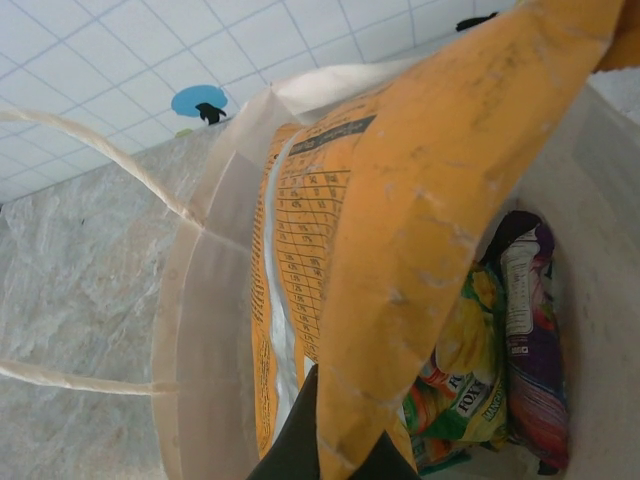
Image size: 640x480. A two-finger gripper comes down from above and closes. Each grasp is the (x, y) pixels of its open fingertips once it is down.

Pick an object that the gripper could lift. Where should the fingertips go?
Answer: [[62, 393], [69, 364]]

